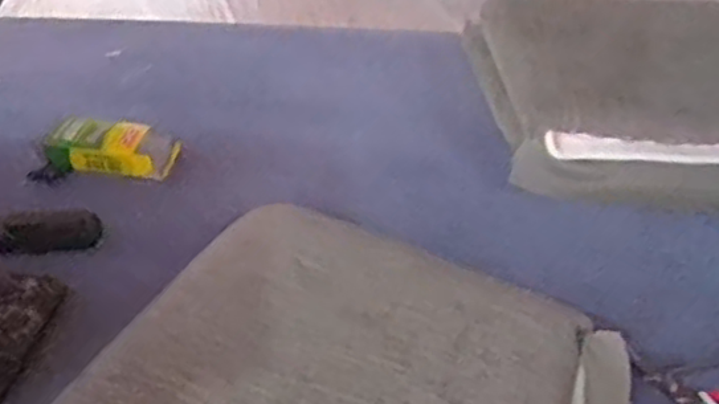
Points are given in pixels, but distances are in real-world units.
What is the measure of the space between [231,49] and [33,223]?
1.239 ft

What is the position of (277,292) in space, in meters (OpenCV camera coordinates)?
(-0.076, 0.084, 0.761)

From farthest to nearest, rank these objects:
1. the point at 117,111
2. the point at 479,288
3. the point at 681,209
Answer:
the point at 117,111 > the point at 681,209 > the point at 479,288

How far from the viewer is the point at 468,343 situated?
730 mm

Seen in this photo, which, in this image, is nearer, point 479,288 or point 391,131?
point 479,288

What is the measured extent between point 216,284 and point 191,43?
0.495m

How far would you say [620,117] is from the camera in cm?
100.6

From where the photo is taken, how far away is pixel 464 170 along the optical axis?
3.538 ft

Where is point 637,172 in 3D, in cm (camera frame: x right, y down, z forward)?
(35.0, -3.7, 101.3)

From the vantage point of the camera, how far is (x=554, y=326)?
2.494ft

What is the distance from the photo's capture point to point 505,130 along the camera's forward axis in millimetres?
1096

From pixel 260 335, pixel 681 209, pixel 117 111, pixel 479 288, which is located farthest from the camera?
pixel 117 111

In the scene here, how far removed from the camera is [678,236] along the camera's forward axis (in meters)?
1.042

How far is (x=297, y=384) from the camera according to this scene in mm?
683

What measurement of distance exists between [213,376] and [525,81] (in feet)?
1.919

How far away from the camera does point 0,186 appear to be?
0.990 metres

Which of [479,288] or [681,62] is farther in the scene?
[681,62]

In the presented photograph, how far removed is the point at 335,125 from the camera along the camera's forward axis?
1.103 m

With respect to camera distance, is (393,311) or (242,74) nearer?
(393,311)

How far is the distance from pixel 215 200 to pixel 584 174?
0.460m

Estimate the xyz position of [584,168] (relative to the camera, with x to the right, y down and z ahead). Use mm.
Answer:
(282, -42, 1009)

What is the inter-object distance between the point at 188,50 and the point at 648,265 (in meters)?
0.685

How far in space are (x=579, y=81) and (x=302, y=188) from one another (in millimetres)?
388
